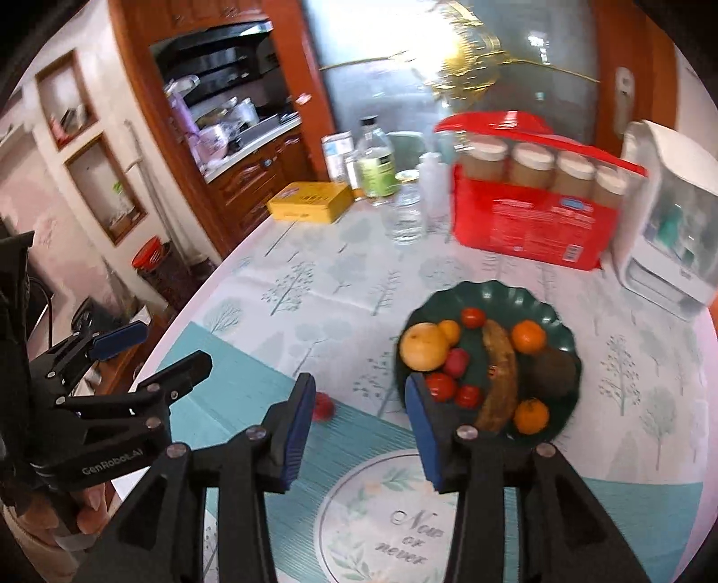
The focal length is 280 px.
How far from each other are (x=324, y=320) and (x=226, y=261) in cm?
32.2

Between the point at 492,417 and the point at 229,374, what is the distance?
14.12 inches

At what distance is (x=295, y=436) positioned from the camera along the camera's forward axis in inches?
3.33

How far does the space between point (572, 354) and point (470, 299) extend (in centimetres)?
16.3

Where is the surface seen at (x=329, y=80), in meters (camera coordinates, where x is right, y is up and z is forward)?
(-0.071, 0.532, 0.473)

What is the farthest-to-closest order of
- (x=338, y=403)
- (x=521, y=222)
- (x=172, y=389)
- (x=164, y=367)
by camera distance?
(x=164, y=367)
(x=521, y=222)
(x=338, y=403)
(x=172, y=389)

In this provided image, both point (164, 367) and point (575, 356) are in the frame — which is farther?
point (164, 367)

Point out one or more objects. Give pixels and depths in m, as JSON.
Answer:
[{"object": "yellow pear", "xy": [424, 346], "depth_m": 0.286}, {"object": "small red fruit", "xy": [324, 407], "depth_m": 0.295}, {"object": "patterned tablecloth", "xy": [313, 286], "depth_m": 0.452}, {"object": "browned banana", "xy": [499, 377], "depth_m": 0.260}, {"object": "dark green plate", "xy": [537, 310], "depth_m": 0.318}]

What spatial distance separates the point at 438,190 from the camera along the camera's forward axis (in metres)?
0.466

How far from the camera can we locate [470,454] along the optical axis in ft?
0.221

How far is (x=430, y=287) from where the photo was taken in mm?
405

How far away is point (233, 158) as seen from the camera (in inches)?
45.91

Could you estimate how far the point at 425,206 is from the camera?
454mm

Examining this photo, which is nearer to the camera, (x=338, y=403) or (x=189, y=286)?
(x=338, y=403)

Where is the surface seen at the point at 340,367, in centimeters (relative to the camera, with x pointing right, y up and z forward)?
(-2.5, -7.6, 35.2)

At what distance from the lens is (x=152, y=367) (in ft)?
1.358

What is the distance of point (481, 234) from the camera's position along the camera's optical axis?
0.404m

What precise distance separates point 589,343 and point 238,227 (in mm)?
1525
